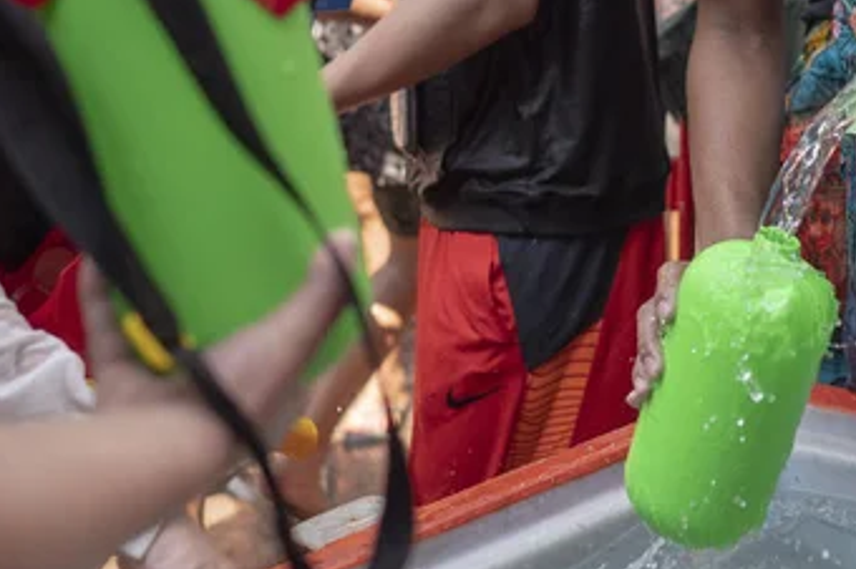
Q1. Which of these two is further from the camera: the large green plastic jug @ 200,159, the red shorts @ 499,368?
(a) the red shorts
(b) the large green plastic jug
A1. (a)

